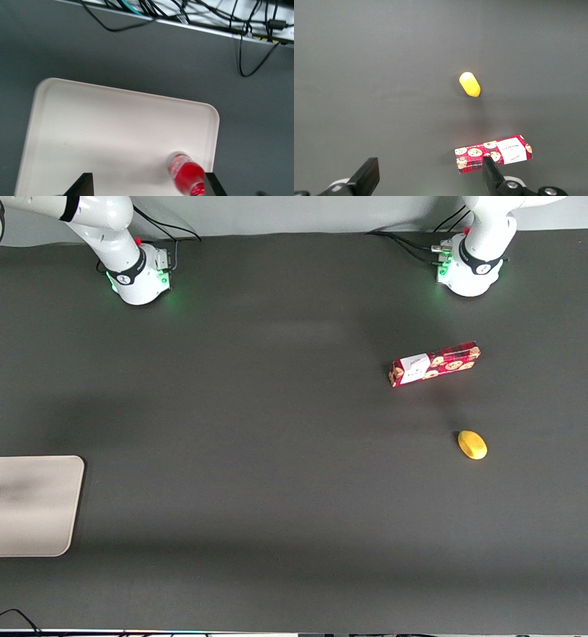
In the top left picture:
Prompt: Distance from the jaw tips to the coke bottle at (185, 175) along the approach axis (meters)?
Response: 0.108 m

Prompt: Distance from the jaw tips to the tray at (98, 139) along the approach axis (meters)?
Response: 0.224 m

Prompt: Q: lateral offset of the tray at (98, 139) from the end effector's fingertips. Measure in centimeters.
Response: 11.4 cm left

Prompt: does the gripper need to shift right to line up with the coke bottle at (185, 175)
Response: yes

